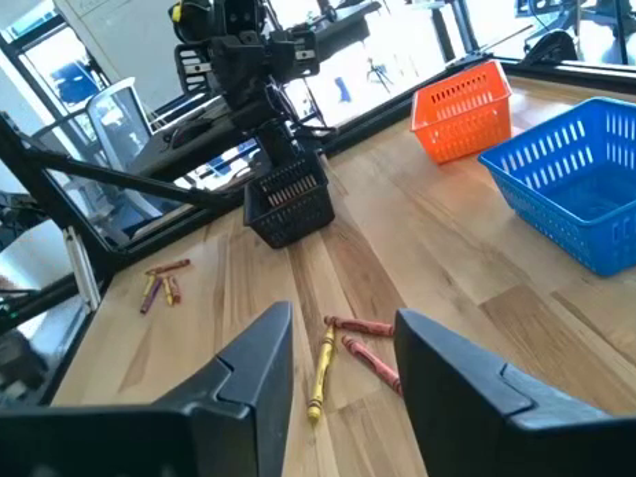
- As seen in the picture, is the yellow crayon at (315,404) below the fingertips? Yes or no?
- Yes.
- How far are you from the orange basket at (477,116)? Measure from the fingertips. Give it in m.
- The gap is 0.442 m.
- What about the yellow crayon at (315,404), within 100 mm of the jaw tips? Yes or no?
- no
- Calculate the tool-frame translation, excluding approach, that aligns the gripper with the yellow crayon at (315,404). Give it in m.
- It's 0.010 m to the left and 0.158 m down.
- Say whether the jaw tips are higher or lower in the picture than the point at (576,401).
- The jaw tips are higher in the picture.
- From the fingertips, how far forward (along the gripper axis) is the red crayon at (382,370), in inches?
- Roughly 6.6 in ahead of the tips.
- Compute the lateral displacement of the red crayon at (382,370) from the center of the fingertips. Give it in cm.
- Should be 3.7 cm to the right.
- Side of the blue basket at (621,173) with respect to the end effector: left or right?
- Right, as far as I can tell.
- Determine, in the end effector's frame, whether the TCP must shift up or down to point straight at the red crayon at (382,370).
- For pointing at the red crayon at (382,370), the required vertical shift in the end effector's frame is down.
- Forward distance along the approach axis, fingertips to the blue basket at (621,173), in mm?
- The blue basket at (621,173): 264 mm.
